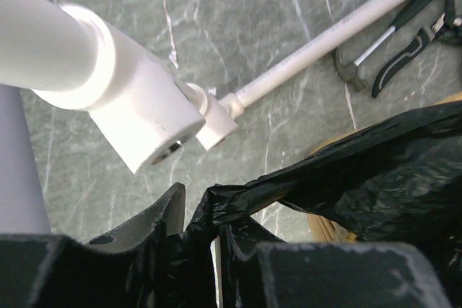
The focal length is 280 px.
(1) Would moving the gripper right in the camera's view bring it closer to the hammer at [347, 70]?
Solution: Yes.
(2) Relative to the hammer at [347, 70], which way, right or left in the camera view, is the gripper's sideways misalignment?
Solution: Left.
(3) To bring the white pipe at [15, 43] to the middle of the view, should the image content be dragged right or left?
Solution: Right.
